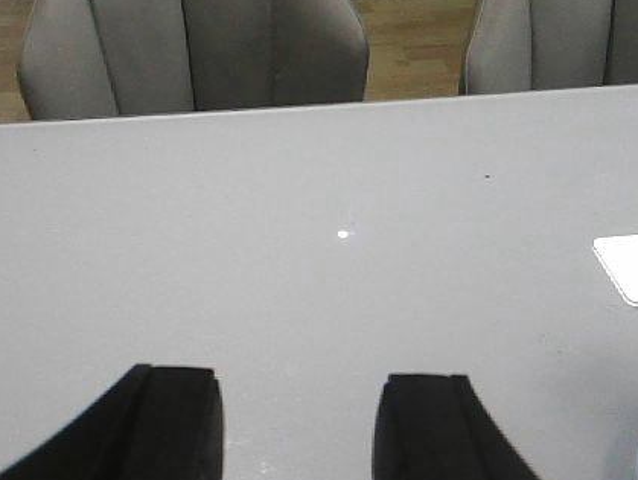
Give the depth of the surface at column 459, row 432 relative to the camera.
Its depth is about 0.100 meters.
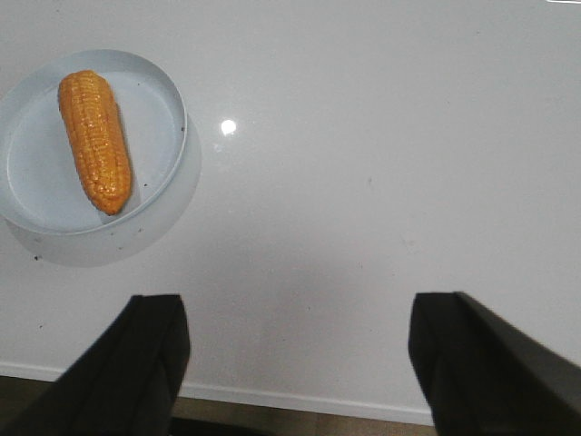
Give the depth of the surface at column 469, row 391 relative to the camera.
Its depth is about 0.079 meters.
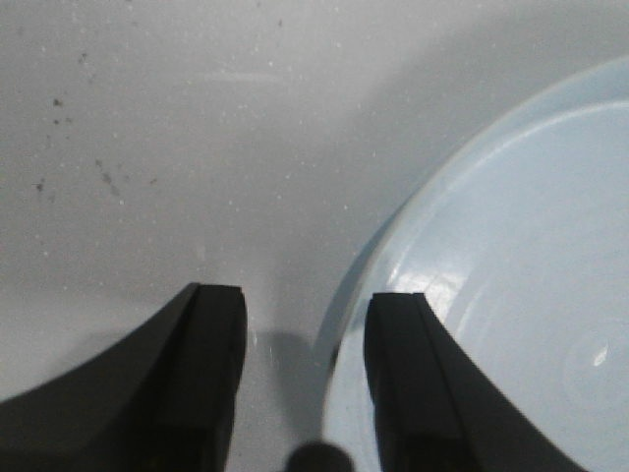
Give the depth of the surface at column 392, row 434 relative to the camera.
Its depth is about 0.079 meters.
